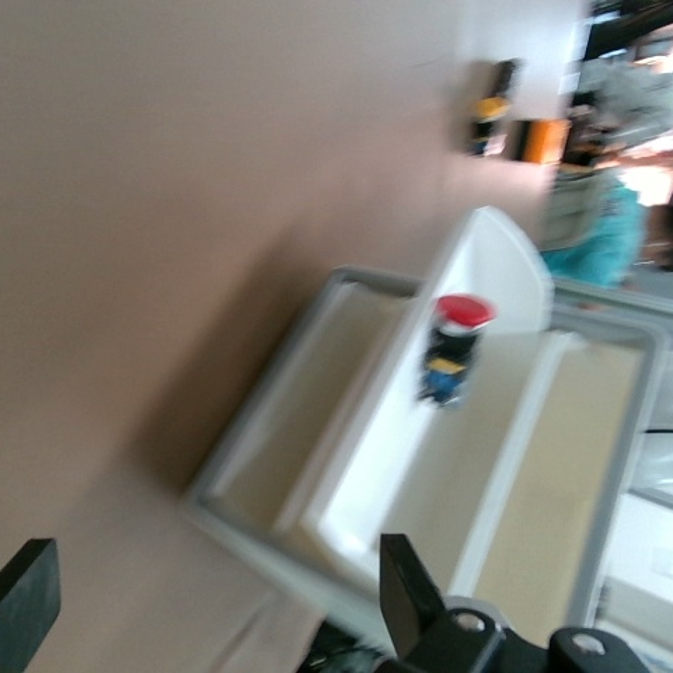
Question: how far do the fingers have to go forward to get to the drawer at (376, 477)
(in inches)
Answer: 9.5 in

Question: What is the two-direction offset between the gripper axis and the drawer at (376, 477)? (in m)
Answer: right 0.100 m; down 0.061 m

